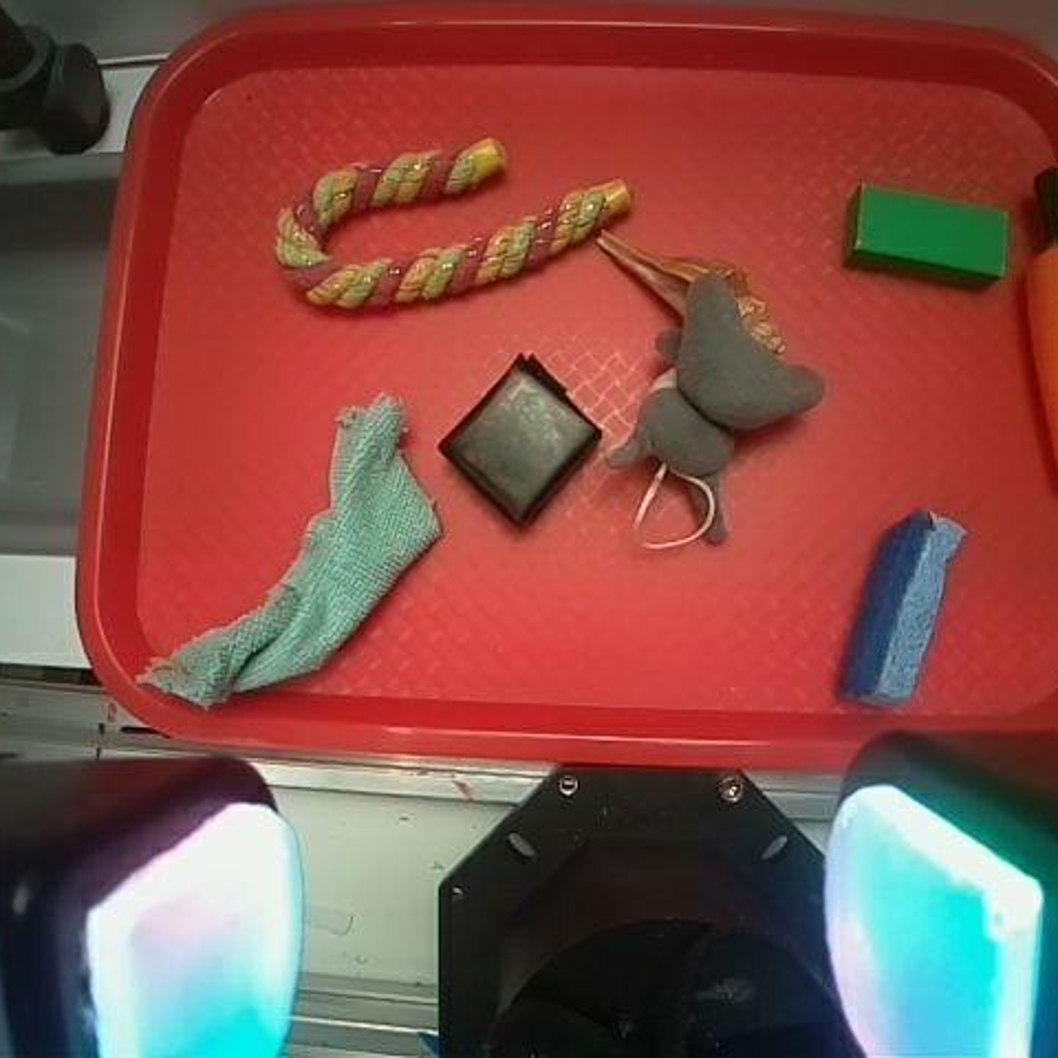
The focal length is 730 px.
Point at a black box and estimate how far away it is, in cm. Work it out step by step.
Position in the image: (519, 441)
Edge pixels: (478, 490), (565, 393)
Apparent span = √((565 - 478)² + (490 - 393)²) = 130 px
True span ≈ 4.7 cm
Distance from the camera = focal length · true span / apparent span = 730 · 4.7 / 130 = 26.4 cm
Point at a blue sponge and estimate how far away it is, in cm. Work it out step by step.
Position in the image: (902, 607)
Edge pixels: (868, 705), (929, 511)
Apparent span = √((929 - 868)² + (705 - 511)²) = 203 px
True span ≈ 7.3 cm
Distance from the camera = focal length · true span / apparent span = 730 · 7.3 / 203 = 26.3 cm
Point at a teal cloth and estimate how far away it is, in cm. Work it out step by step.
Position in the image: (311, 560)
Edge pixels: (215, 704), (404, 457)
Apparent span = √((404 - 215)² + (704 - 457)²) = 311 px
True span ≈ 11.6 cm
Distance from the camera = focal length · true span / apparent span = 730 · 11.6 / 311 = 27.2 cm
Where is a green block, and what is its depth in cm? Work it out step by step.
Position in the image: (931, 236)
Edge pixels: (846, 222), (1009, 252)
Apparent span = √((1009 - 846)² + (252 - 222)²) = 166 px
True span ≈ 6.7 cm
Distance from the camera = focal length · true span / apparent span = 730 · 6.7 / 166 = 29.5 cm
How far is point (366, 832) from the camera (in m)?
0.28
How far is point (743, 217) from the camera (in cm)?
29.4
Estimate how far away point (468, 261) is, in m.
0.28
